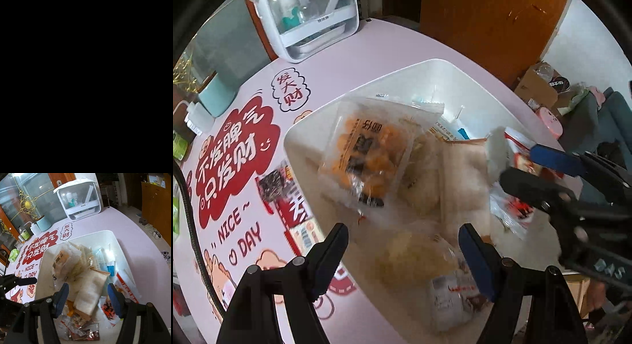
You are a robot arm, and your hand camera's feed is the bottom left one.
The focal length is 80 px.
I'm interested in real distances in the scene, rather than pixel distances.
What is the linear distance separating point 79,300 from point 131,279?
5.21 inches

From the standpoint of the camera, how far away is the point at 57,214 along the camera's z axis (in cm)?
65.2

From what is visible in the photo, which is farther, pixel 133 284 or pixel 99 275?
pixel 99 275

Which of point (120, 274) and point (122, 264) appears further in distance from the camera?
point (122, 264)

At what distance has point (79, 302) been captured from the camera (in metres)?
0.177

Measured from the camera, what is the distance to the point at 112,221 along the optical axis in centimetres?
41.4

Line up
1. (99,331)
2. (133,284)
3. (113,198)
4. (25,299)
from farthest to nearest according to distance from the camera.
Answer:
(113,198) > (25,299) > (99,331) > (133,284)

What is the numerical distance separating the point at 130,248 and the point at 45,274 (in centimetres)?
31.7

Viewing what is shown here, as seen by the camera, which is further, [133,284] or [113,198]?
[113,198]

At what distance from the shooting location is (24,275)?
36.5cm

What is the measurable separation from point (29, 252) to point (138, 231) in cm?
70.7

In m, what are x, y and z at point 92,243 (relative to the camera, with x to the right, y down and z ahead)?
(0.025, -0.052, 0.270)

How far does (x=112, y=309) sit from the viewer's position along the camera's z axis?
11.7 cm

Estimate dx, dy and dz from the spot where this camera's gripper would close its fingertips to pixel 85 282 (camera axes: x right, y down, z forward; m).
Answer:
(-0.007, 0.016, 0.070)

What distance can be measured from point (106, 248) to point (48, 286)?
9.50 inches

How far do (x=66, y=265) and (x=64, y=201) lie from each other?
459 mm

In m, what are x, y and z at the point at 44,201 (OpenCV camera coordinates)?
(-0.370, -0.514, 0.511)

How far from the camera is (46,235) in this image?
55.3 cm

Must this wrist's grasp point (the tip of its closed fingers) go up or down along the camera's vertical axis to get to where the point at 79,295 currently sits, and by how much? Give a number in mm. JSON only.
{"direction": "down", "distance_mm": 48}

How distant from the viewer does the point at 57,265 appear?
0.682ft

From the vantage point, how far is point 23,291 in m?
0.295

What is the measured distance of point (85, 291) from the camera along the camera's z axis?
18.4 cm

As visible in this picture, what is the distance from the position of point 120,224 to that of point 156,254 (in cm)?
24.5

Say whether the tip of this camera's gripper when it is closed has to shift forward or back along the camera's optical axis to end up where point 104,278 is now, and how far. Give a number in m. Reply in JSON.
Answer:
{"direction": "forward", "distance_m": 0.051}

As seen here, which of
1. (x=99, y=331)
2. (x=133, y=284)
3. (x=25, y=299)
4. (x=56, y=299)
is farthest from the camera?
(x=25, y=299)

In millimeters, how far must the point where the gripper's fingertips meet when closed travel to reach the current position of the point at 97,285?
59

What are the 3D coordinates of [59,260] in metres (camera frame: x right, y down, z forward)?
(-0.068, 0.004, 0.205)
